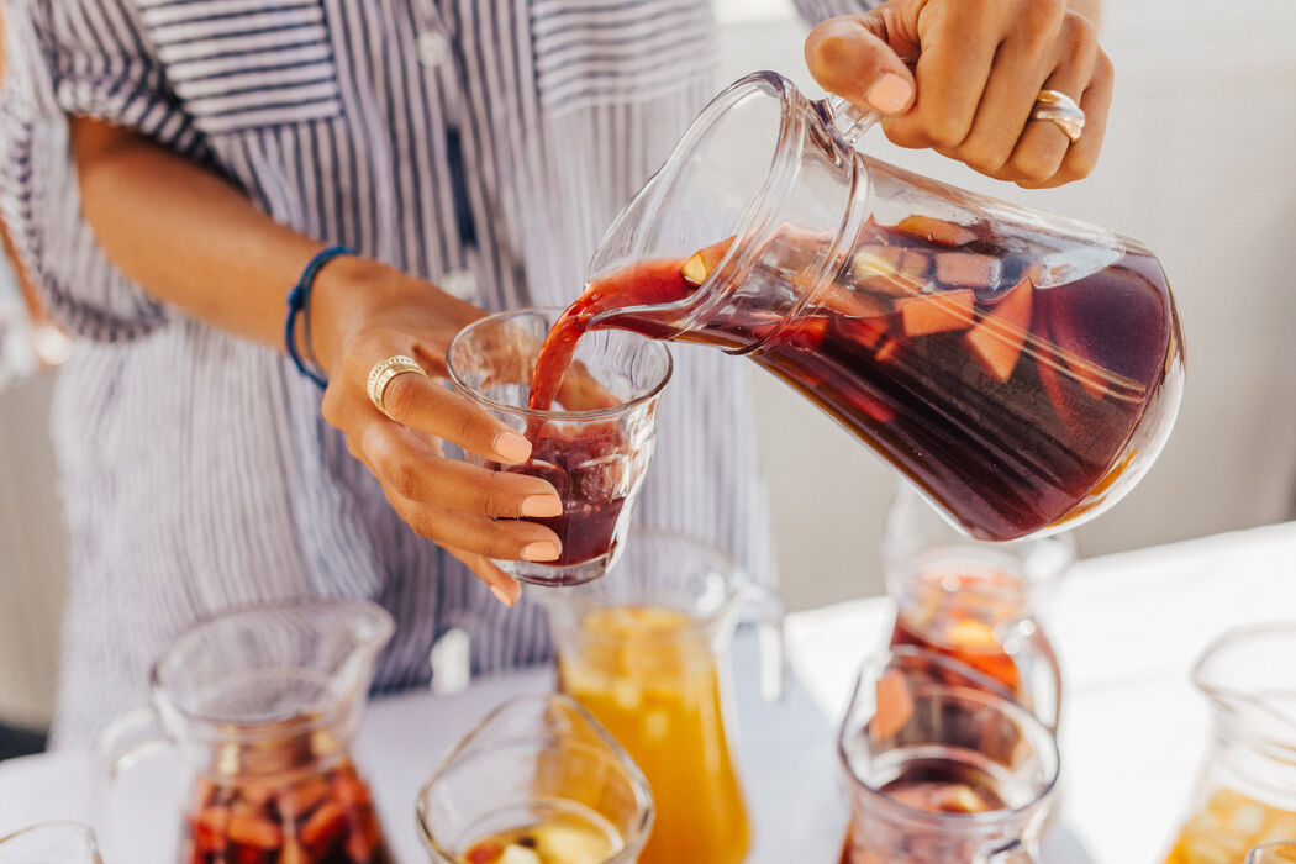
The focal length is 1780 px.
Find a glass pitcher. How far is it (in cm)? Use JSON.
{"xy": [904, 311], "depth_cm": 56.9}
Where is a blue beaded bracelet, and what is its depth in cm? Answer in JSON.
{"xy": [300, 309], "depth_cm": 74.8}
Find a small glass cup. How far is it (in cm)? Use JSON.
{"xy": [570, 430], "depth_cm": 57.2}
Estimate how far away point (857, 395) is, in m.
0.590
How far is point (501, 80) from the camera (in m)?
0.882
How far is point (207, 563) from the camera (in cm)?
95.4
